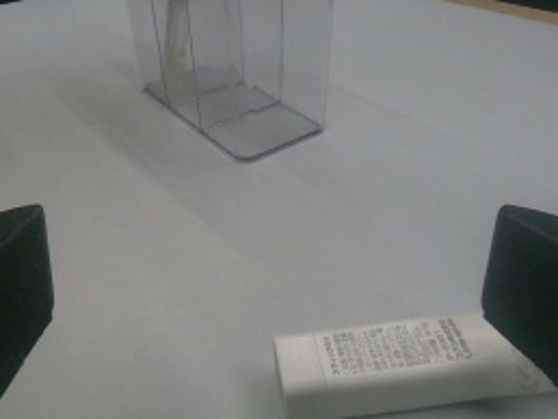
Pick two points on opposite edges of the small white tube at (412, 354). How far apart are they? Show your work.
Real size ≈ 2.3 cm
Endpoints: (408, 321), (420, 407)
Size in the image = √((420 − 408)² + (407 − 321)²) = 87 px
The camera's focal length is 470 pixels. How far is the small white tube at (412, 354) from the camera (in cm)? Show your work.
Distance from the camera = focal length × real size ÷ size in the image = 470 × 2.3 ÷ 87 = 12.4 cm
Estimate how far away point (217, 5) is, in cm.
20.4
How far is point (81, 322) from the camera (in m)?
0.172
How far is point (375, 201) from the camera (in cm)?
21.5
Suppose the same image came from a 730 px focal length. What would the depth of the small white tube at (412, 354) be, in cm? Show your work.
Distance from the camera = focal length × real size ÷ size in the image = 730 × 2.3 ÷ 87 = 19.3 cm
